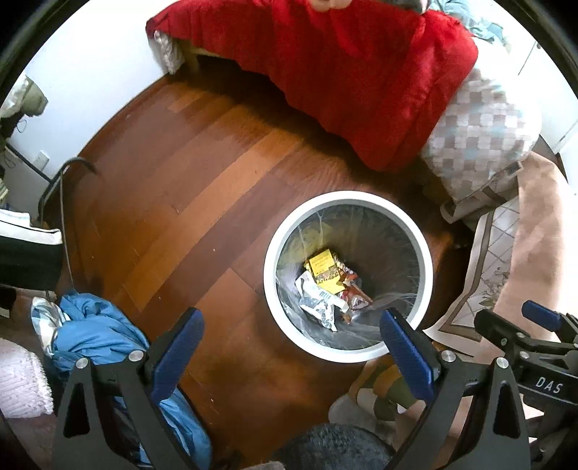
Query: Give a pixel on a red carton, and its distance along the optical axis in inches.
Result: not in frame
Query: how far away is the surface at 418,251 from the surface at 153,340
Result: 27.1 inches
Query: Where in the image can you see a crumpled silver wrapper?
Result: 318,302
